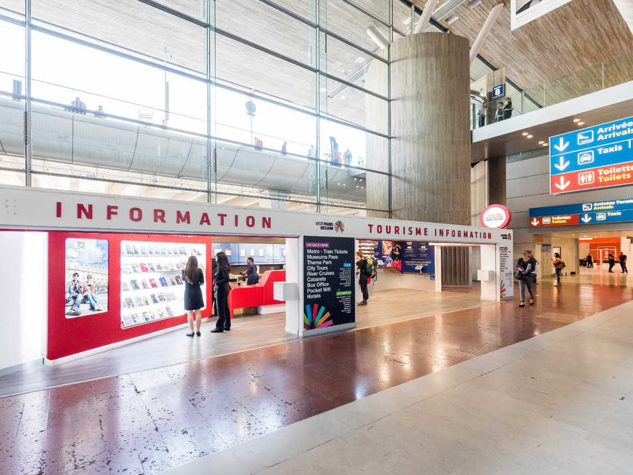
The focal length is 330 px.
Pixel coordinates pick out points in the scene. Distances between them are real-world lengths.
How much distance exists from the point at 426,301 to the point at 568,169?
5.33 metres

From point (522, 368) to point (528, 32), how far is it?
14.7 m

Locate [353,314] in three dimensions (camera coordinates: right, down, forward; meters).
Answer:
(0.73, 1.57, 6.71)

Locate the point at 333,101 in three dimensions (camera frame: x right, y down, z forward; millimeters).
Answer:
(607, -5158, 12584)

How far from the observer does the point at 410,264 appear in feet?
45.6

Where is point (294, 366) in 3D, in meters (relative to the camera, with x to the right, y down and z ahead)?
(-0.31, 1.74, 4.38)

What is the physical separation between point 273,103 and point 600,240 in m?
29.1

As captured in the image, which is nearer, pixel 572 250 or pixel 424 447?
pixel 424 447

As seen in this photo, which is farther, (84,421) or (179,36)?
(179,36)

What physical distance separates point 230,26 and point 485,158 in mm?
12987

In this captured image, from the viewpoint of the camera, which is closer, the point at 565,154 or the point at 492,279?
the point at 565,154

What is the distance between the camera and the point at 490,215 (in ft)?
37.2

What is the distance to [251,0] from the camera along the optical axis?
9220 mm

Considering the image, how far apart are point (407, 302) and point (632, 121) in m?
6.49

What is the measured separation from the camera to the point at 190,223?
4.75 metres

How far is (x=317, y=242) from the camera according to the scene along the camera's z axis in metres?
6.19

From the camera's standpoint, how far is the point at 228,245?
11556 millimetres

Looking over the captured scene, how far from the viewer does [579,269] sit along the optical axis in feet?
75.1

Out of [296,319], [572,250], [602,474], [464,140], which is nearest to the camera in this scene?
[602,474]

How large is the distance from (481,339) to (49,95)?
8729 mm

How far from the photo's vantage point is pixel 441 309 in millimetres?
8900

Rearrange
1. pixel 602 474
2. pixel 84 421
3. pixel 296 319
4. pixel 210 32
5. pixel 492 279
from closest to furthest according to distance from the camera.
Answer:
1. pixel 602 474
2. pixel 84 421
3. pixel 296 319
4. pixel 210 32
5. pixel 492 279

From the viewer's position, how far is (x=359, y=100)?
40.9 ft
